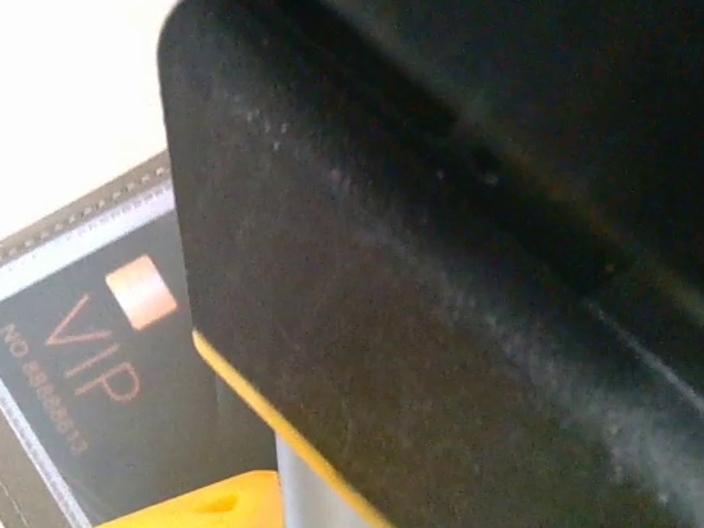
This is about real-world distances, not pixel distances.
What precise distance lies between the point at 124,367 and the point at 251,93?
84mm

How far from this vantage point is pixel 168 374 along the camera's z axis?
11.5 centimetres

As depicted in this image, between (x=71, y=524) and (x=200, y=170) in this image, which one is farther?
(x=71, y=524)

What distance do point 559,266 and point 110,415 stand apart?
3.87 inches

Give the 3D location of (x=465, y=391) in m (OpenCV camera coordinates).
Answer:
(0.009, 0.010, 0.047)

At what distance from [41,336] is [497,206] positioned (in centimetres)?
10.0

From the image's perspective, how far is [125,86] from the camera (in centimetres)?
11.5

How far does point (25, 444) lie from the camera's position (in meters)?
0.114

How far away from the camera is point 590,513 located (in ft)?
0.149

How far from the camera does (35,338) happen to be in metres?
0.114

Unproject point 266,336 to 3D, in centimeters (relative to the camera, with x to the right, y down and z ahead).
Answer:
(-0.9, 0.7, 6.1)

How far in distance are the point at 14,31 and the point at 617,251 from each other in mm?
118

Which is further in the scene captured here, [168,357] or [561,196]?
[168,357]

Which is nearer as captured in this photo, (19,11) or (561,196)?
(561,196)

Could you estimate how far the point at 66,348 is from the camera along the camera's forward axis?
0.114 m

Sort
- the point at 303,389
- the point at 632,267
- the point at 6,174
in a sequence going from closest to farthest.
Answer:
the point at 632,267 → the point at 303,389 → the point at 6,174

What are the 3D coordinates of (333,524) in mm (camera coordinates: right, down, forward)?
(-3, 48, 109)

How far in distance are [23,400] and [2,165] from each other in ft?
0.147

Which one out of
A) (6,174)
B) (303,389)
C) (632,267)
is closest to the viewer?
(632,267)

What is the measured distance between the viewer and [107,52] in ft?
0.376

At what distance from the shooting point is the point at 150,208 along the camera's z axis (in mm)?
115

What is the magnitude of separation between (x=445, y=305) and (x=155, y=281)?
8.4 cm

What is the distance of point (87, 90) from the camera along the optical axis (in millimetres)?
114
